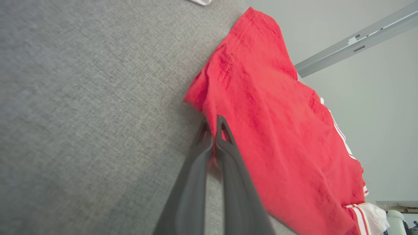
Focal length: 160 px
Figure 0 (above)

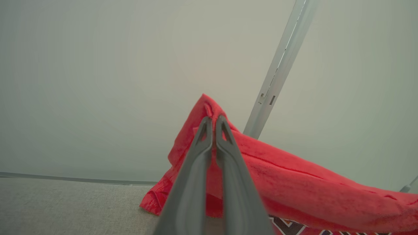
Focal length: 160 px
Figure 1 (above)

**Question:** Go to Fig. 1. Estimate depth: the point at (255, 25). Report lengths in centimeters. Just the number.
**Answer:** 43.5

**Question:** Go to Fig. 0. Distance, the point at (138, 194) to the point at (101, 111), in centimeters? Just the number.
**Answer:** 5.1

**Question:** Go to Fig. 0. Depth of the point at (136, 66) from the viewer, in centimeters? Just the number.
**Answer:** 10.7

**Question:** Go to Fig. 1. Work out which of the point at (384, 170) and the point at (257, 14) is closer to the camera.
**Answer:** point at (257, 14)

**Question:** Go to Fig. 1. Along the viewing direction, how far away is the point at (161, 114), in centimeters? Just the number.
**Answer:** 48.9

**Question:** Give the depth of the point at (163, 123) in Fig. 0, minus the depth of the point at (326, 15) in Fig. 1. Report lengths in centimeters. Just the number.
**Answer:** -35.1

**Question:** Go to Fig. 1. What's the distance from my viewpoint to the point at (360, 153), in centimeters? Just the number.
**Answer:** 67.6

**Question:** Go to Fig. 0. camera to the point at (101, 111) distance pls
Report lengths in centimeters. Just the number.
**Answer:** 8.7

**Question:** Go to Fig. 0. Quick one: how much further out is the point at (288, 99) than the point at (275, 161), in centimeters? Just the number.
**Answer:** 7.6

